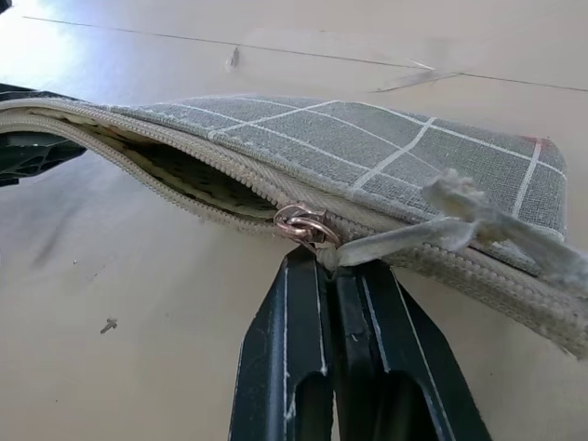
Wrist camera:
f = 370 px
How much more distant from the viewpoint is the spot at pixel <416, 75> than the spot at pixel <176, 178>?
A: 7.3 inches
B: 4.2 inches
C: 1.3 inches
D: 2.4 inches
B: 4.2 inches
Compute the depth of the pouch at <369, 146> in camera coordinates.
A: 7.8 inches
B: 4.8 inches
B: 4.8 inches
Work out how far the spot at pixel <556, 287> is from the camera's viewpoint.
A: 2.7 inches
B: 4.1 inches
C: 1.8 inches
D: 6.1 inches
A: 2.7 inches
I want to know how far the spot at pixel <122, 280> is from the camera.
A: 6.9 inches
B: 4.0 inches
A: 6.9 inches
